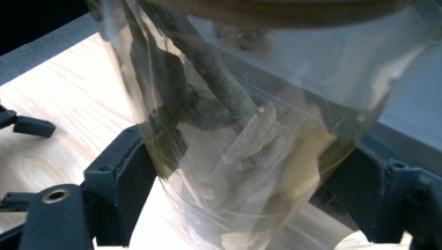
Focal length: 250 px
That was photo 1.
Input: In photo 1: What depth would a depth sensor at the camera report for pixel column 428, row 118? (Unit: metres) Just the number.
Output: 0.196
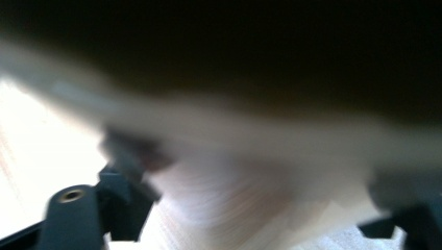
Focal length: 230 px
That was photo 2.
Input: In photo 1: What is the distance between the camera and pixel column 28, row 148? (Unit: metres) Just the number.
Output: 0.310
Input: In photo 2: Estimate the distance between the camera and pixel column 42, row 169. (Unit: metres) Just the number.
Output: 0.171
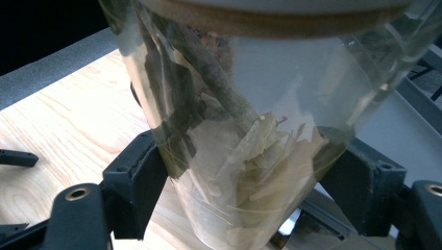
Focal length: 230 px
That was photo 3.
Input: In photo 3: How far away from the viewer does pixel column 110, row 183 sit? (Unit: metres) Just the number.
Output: 0.066
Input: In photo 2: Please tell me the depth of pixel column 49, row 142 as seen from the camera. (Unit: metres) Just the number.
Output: 0.184
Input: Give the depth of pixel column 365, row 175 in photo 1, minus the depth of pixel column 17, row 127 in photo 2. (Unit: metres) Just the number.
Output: -0.116
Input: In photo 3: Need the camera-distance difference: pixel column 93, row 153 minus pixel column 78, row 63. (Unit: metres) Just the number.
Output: -1.014
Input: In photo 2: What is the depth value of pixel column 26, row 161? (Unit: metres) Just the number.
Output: 0.176
